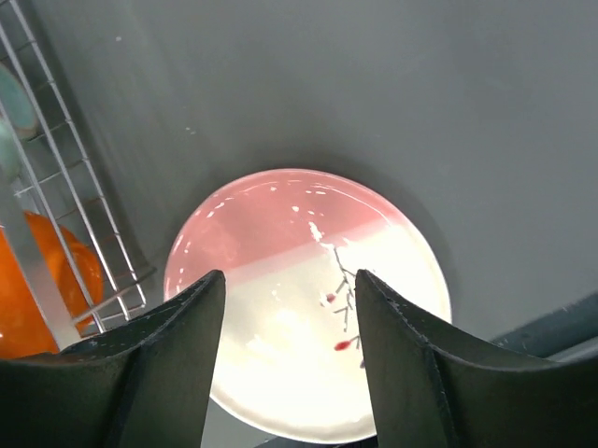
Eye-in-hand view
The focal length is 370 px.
Operator: So how far is the spot at pixel (302,371) from the spot at pixel (575,154)? In inches, please. Round it.
Robot: ~9 inches
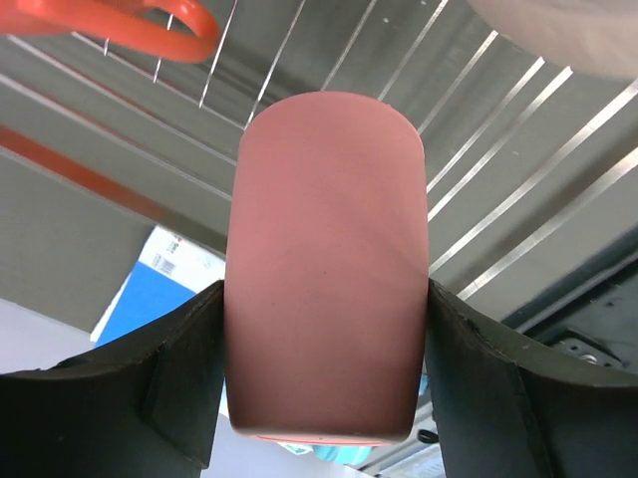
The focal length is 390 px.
Operator: So how far is the spot at pixel (518,233) from the spot at pixel (37,45)? In inches, please. Round it.
Robot: ~14 inches
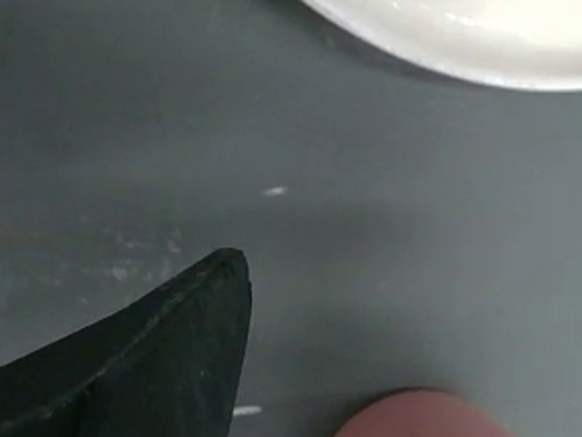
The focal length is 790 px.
Operator: So how far is the spot at pixel (526,399) from the spot at pixel (95,391)? In inches, please. Round it.
Robot: ~7 inches
